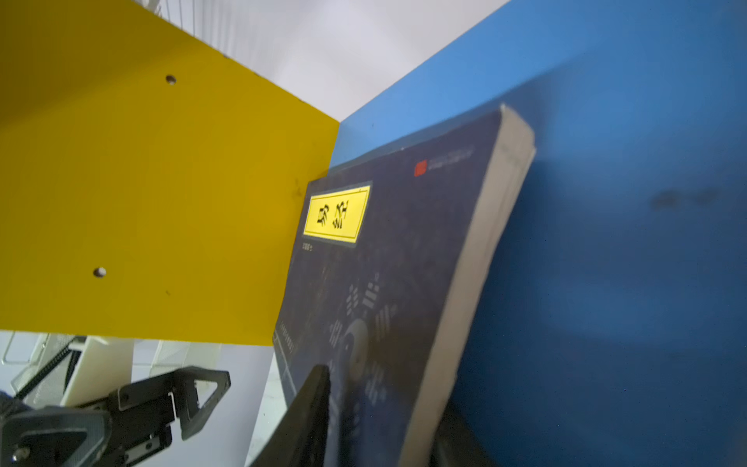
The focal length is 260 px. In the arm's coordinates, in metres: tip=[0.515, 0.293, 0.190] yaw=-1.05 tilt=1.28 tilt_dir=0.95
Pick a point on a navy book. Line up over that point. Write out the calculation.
Navy book: at (384, 263)
Where the gripper would land: (366, 375)
Error right in the image ≈ 0.024 m
Error up in the image ≈ 0.029 m
Image right, in the arm's axes = (cos(yaw), sin(yaw)) = (cos(-1.05), sin(-1.05)) = (0.498, -0.867)
Image up, in the arm's axes = (-sin(yaw), cos(yaw)) = (0.867, 0.498)
Move = error right × image right + error up × image up = 0.024 × (0.498, -0.867) + 0.029 × (0.867, 0.498) = (0.037, -0.006) m
New position = tip + move = (0.515, 0.293) + (0.037, -0.006) = (0.552, 0.287) m
Distance to move = √(0.037² + (-0.006)²) = 0.037 m
Lined up before moving (within 0.02 m)? 0.037 ≥ 0.02, so no
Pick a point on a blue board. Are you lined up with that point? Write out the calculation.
Blue board: at (605, 283)
Where the gripper would land: (366, 375)
Error right in the image ≈ 0.072 m
Error up in the image ≈ 0.014 m
Image right, in the arm's axes = (cos(yaw), sin(yaw)) = (cos(-1.05), sin(-1.05)) = (0.498, -0.867)
Image up, in the arm's axes = (-sin(yaw), cos(yaw)) = (0.867, 0.498)
Move = error right × image right + error up × image up = 0.072 × (0.498, -0.867) + 0.014 × (0.867, 0.498) = (0.048, -0.055) m
New position = tip + move = (0.515, 0.293) + (0.048, -0.055) = (0.563, 0.238) m
Distance to move = √(0.048² + (-0.055)²) = 0.073 m
Lined up (within 0.02 m)? 0.073 ≥ 0.02, so no
